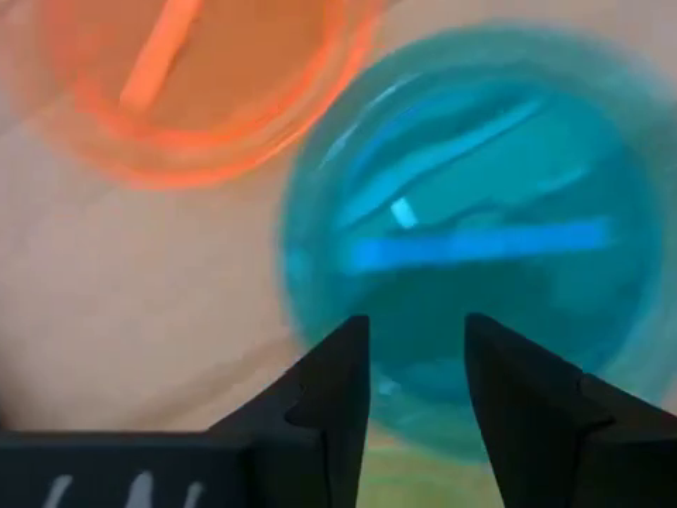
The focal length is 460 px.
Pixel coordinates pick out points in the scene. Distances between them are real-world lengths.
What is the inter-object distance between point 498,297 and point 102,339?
0.160 m

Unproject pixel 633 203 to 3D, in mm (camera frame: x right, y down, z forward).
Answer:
(111, -19, 163)

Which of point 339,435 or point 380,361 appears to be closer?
point 339,435

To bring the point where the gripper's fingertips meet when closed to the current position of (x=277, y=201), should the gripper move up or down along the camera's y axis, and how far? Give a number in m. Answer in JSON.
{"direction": "up", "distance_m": 0.041}

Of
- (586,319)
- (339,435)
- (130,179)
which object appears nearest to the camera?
(339,435)

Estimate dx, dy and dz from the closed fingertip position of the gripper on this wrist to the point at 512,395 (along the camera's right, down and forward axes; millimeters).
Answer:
(11, 3, -34)

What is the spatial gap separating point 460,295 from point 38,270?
6.79 inches

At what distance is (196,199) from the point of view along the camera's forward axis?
18.7 cm

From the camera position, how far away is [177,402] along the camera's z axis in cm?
18.9

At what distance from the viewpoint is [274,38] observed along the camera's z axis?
0.182 metres

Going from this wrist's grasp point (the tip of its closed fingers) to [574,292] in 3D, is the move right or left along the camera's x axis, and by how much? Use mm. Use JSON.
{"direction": "right", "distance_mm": 71}

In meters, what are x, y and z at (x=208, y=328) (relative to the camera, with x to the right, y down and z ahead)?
(-0.052, 0.030, 0.187)

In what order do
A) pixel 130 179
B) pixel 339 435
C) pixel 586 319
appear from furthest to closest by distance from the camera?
pixel 130 179 → pixel 586 319 → pixel 339 435

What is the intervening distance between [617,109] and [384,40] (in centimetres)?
9.2

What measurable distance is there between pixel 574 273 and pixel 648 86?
0.246 ft

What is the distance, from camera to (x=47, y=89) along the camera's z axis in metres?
0.194

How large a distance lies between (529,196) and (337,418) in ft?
0.441

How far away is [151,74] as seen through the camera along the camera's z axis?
0.189 m

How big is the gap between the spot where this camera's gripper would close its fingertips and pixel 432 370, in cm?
7.3

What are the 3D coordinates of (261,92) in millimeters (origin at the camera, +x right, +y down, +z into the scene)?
(-30, -64, 183)

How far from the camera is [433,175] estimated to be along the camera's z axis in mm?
173

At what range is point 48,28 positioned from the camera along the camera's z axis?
19.4cm

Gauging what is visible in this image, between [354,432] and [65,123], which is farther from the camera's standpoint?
[65,123]

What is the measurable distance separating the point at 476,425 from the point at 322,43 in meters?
0.160

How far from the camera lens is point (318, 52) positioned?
0.589ft

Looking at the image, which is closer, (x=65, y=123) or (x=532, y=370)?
(x=532, y=370)

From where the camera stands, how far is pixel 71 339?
0.195 meters
